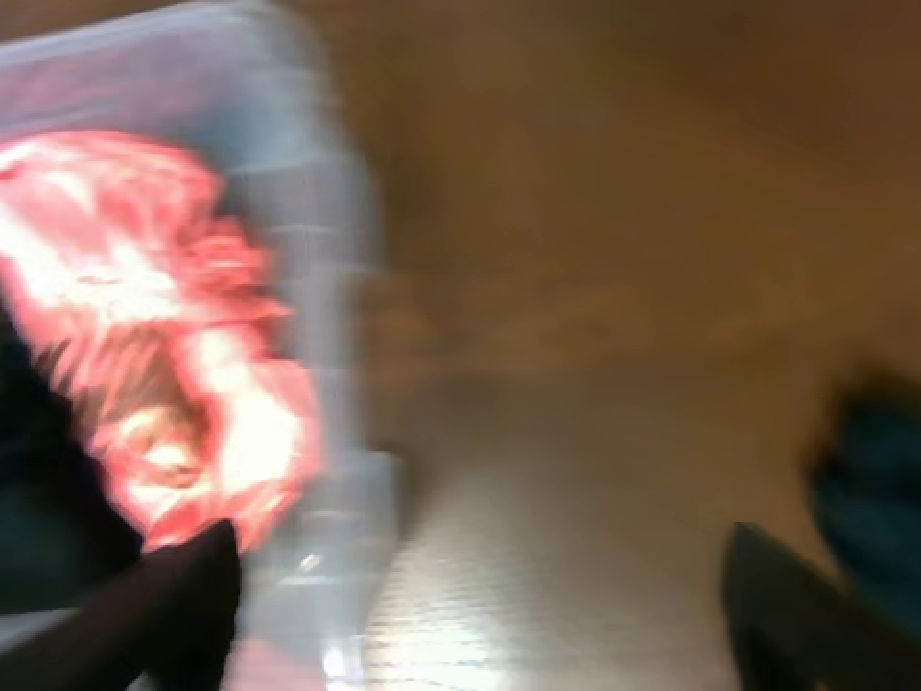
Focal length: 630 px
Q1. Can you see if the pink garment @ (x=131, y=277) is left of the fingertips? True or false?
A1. true

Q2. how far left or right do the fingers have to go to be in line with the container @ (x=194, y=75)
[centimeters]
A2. left 17.2 centimeters

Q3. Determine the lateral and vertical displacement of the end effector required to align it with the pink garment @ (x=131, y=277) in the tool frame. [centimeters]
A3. left 17.9 centimeters, down 2.9 centimeters

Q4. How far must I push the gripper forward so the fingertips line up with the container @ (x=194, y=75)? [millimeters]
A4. 325 millimeters

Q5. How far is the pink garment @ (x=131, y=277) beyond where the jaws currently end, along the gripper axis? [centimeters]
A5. 22.5 centimeters

